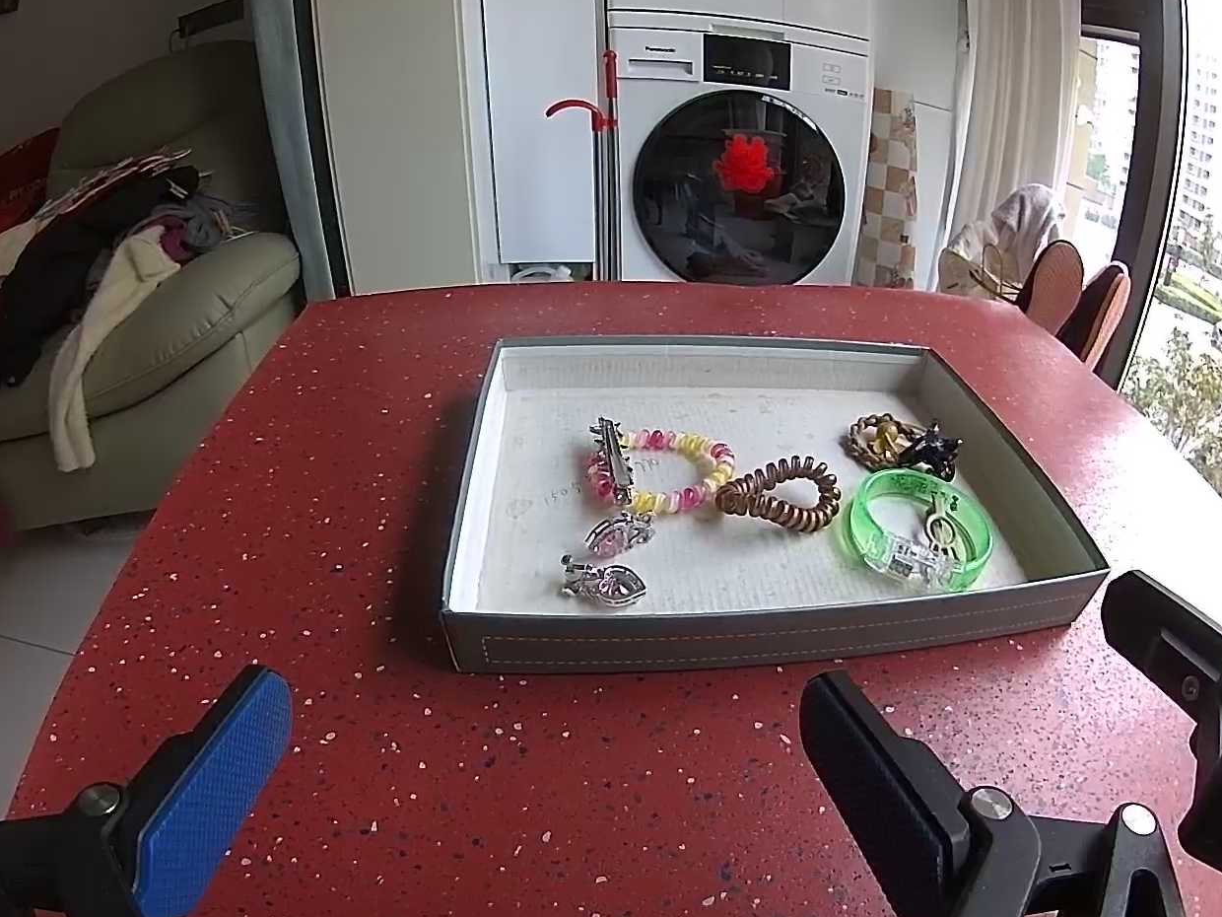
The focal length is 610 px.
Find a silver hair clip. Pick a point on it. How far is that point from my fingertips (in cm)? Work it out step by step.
Where the fingertips would meet: pixel (540, 654), depth ~ 13.1 cm
Silver hair clip: pixel (609, 585), depth ~ 23.8 cm
Ahead = object depth - fingertip depth = 23.8 - 13.1 = 10.7 cm
Right of the fingertips ~ 2.7 cm
Down from the fingertips ~ 0.0 cm
Total distance = sqrt(ahead**2 + right**2 + down**2) = sqrt(10.7**2 + 2.7**2 + 0.0**2) = 11.0 cm
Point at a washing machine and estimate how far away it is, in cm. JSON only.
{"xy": [740, 126], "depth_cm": 107.9}
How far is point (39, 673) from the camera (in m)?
0.821
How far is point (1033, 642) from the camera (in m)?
0.200
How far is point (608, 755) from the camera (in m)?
0.190
